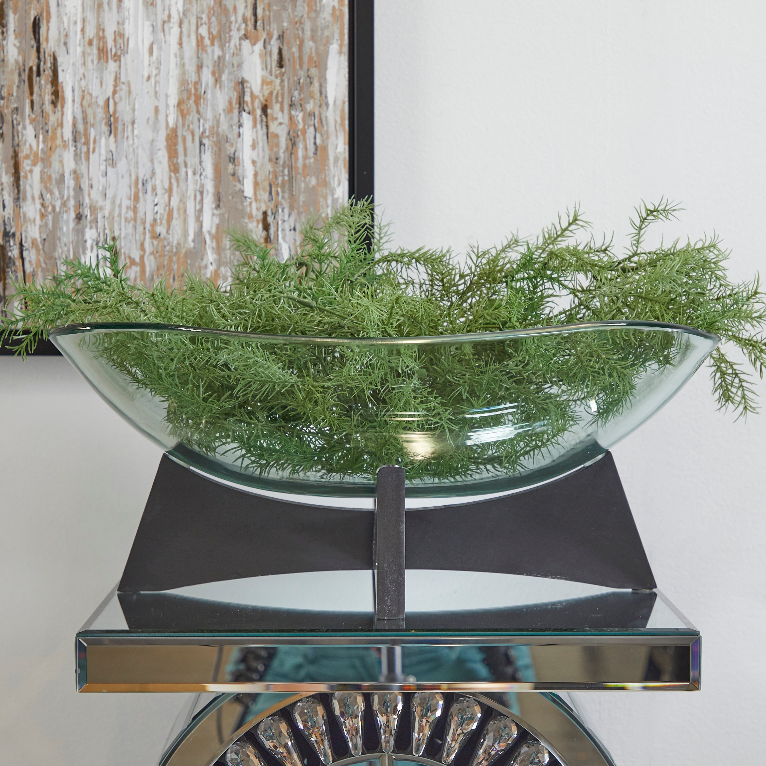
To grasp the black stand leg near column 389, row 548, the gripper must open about 2.6 cm.
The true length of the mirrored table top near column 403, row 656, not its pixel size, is 49.4 cm.
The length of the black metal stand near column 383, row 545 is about 46.8 cm.
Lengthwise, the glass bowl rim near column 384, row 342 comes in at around 51.9 cm.
